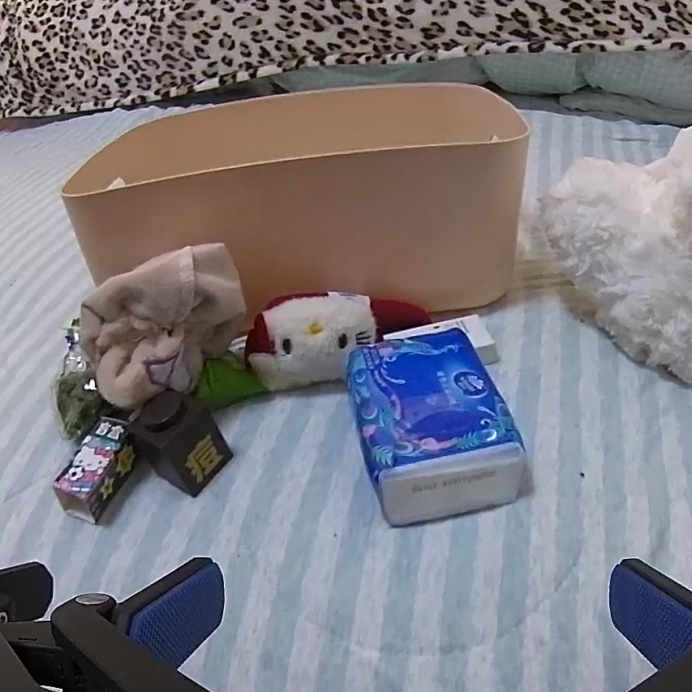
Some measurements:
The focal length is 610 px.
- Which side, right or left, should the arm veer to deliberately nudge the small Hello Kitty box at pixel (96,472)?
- left
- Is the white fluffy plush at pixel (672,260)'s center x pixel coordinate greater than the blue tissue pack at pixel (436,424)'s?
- yes
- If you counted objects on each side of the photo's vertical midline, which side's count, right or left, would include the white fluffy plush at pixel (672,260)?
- right
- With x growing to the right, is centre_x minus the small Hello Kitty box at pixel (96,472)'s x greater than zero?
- yes
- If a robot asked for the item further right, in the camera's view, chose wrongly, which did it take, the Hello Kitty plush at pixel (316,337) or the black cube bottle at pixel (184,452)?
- the black cube bottle
